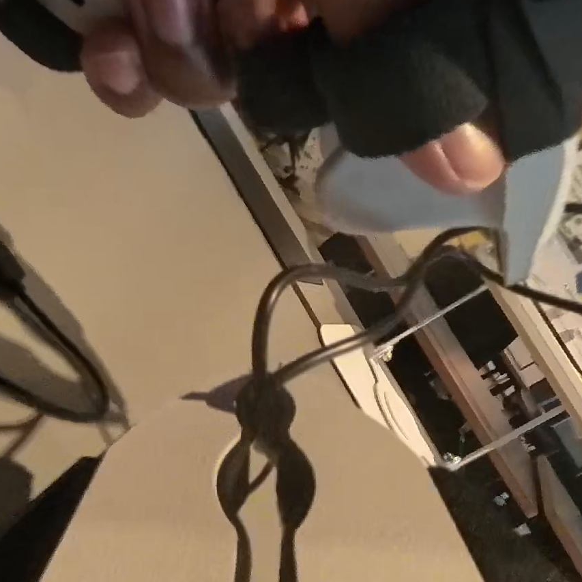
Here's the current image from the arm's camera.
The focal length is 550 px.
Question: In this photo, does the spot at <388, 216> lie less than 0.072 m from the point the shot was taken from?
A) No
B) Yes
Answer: A)

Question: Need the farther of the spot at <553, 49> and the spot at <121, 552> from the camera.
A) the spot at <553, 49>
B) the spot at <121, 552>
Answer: A)

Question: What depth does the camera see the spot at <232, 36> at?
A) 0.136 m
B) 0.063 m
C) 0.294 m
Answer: A)

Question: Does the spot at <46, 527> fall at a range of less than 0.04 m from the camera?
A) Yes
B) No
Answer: B)

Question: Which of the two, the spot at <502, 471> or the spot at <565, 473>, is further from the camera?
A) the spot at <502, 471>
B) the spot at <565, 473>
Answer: B)

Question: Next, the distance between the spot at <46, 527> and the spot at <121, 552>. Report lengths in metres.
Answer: 0.013 m.

